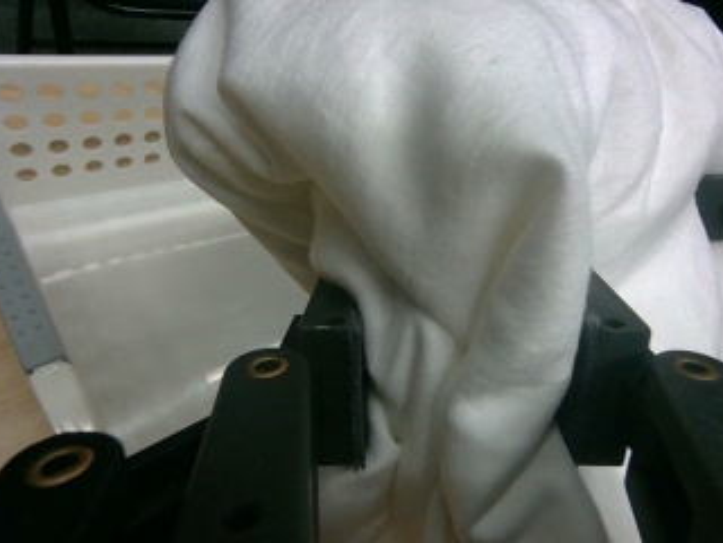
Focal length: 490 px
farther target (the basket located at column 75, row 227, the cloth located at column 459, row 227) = basket
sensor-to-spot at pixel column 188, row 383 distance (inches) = 9.6
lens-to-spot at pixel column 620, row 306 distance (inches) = 2.9
